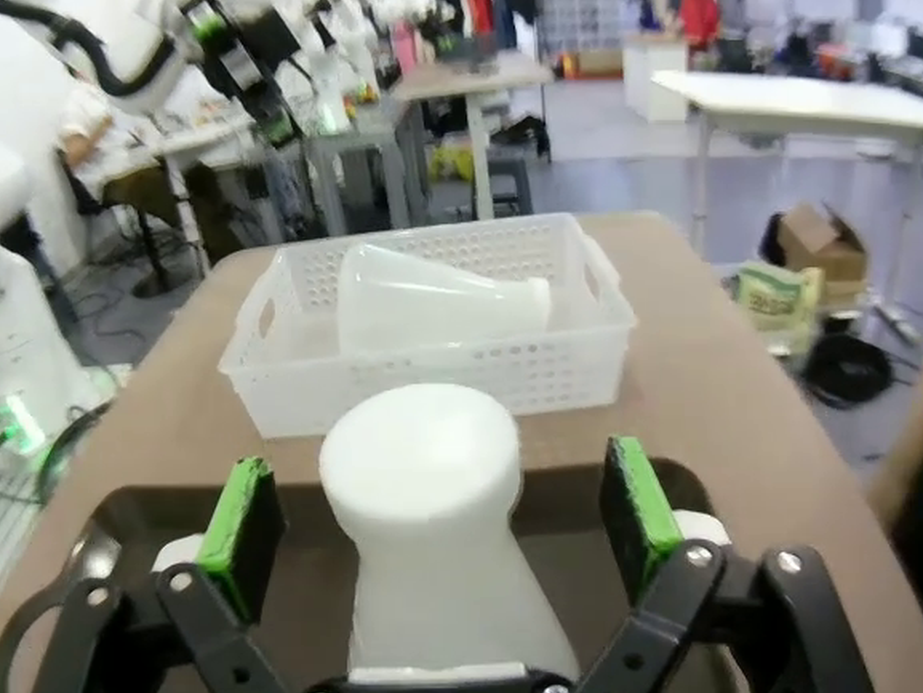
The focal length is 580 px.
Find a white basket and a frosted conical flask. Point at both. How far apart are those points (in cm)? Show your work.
White basket: pixel (295, 384), depth ~ 38.5 cm
Frosted conical flask: pixel (399, 301), depth ~ 43.5 cm
Difference in the image plane ~ 9.0 cm
Depth difference = 43.5 - 38.5 = 5.0 cm
Distance = sqrt(difference in the image plane**2 + depth difference**2) = sqrt(9.0**2 + 5.0**2) = 10.3 cm
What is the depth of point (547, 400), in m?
0.404
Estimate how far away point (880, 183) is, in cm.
322.1
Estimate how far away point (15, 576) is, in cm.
31.7
